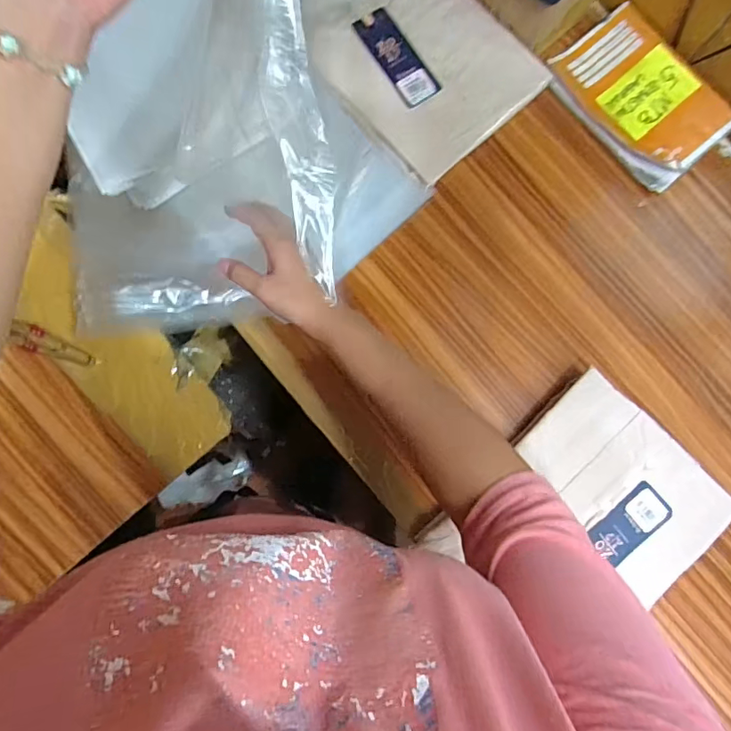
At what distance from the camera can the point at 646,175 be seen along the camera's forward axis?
0.600 meters

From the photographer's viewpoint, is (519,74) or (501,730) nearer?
(501,730)

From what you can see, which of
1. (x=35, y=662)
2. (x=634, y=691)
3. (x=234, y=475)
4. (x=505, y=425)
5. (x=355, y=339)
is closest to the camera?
(x=35, y=662)

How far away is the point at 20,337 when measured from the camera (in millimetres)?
517

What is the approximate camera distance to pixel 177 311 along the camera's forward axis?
1.746 ft

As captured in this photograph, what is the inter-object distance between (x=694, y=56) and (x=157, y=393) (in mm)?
740

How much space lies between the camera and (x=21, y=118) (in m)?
0.209

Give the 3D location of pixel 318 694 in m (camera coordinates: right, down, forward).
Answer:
(-0.020, 0.140, 0.211)

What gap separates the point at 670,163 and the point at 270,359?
1.673 feet

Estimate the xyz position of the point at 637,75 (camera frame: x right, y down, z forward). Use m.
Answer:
(0.330, -0.352, 0.621)

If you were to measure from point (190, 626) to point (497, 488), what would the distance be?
212 millimetres

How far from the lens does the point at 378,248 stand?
56.4 centimetres

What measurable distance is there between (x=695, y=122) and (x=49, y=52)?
0.688 m

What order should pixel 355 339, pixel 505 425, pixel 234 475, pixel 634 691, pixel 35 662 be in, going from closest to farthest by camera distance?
pixel 35 662, pixel 634 691, pixel 355 339, pixel 505 425, pixel 234 475

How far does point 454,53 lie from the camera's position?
23.31 inches

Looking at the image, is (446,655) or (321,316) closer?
(446,655)

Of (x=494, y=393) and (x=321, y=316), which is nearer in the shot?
(x=321, y=316)

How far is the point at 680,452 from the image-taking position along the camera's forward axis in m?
0.512

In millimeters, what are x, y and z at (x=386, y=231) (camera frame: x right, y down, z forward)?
(24, -149, 568)

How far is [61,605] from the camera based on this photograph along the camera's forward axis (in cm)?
20.6

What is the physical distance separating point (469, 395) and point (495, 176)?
0.850ft

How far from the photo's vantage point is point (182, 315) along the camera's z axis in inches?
21.00

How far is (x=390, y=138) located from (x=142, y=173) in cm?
27.1
